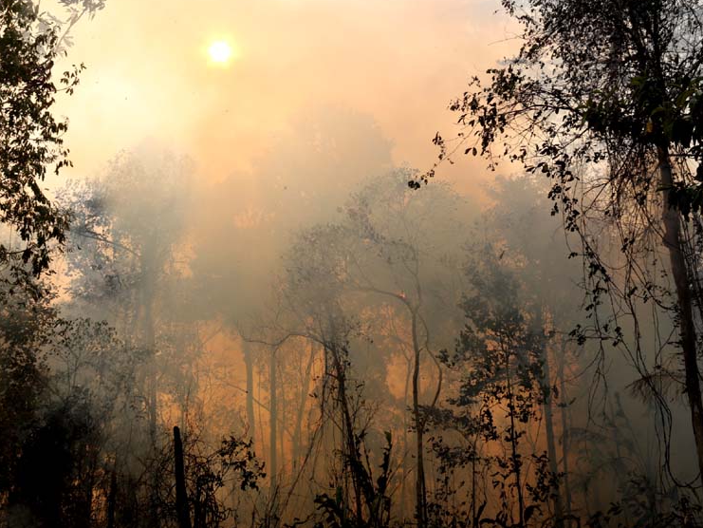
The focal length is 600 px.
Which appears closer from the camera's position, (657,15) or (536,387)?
(657,15)

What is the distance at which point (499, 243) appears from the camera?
85.9 ft

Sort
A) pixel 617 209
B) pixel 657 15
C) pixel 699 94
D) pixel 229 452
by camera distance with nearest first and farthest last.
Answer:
1. pixel 699 94
2. pixel 617 209
3. pixel 657 15
4. pixel 229 452

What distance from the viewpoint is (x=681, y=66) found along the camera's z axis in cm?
640

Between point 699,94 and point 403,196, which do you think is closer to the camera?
point 699,94

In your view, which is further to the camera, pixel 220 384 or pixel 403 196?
pixel 220 384

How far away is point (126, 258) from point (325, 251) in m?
10.2

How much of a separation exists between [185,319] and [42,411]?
15.8m

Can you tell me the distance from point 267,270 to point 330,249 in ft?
22.5

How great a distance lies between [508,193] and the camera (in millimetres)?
27822

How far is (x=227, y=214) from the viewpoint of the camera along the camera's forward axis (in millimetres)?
33825

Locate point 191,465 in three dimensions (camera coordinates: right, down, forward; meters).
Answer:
(-3.08, 3.87, 11.52)

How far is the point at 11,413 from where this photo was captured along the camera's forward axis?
1342 centimetres

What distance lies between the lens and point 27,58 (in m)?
7.12

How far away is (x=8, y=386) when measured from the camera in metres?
14.4

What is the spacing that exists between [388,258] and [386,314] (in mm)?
6721

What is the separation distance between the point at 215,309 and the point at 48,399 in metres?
16.2

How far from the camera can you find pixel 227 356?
112 feet

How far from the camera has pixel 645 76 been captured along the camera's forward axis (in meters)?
4.23

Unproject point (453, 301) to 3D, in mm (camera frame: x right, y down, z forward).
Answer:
(4360, 1598, 25968)

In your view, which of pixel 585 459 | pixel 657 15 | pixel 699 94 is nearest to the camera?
pixel 699 94

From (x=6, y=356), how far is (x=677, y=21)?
1605cm

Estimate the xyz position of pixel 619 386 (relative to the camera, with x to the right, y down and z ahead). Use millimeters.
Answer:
(11363, 5205, 26096)
